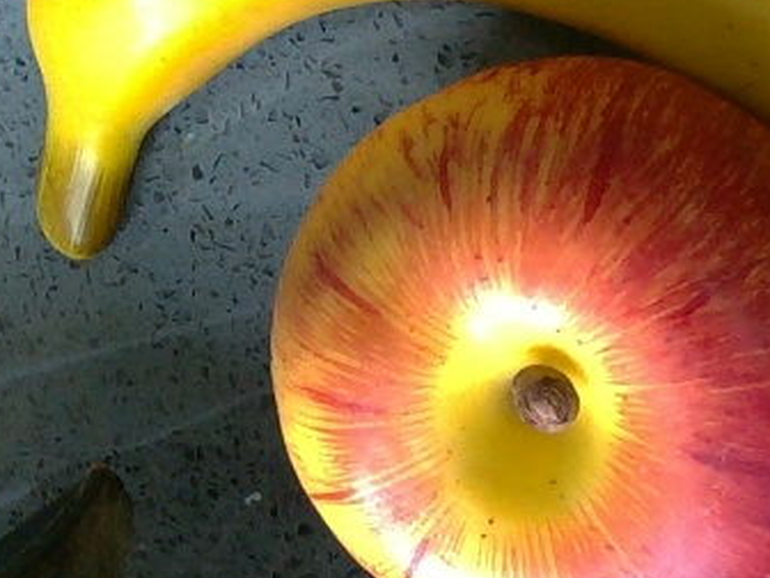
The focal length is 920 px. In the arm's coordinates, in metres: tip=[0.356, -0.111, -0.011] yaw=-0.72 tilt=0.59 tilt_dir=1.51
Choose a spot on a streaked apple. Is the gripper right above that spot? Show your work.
Streaked apple: pixel (576, 361)
Spot straight below the gripper: (492, 500)
Gap right in the picture ≈ 0.008 m
Gap up in the picture ≈ 0.016 m
Picture right, in the arm's axes = (cos(yaw), sin(yaw)) = (cos(-0.72), sin(-0.72)) = (0.752, -0.659)
Picture up, in the arm's axes = (-sin(yaw), cos(yaw)) = (0.659, 0.752)
Move = gap right × picture right + gap up × picture up = 0.008 × (0.752, -0.659) + 0.016 × (0.659, 0.752) = (0.017, 0.007) m
Goal = tip + move = (0.356, -0.111) + (0.017, 0.007) = (0.373, -0.104) m
Distance to move = √(0.017² + 0.007²) = 0.018 m
Lined up (within 0.02 m)? 0.018 < 0.02, so yes
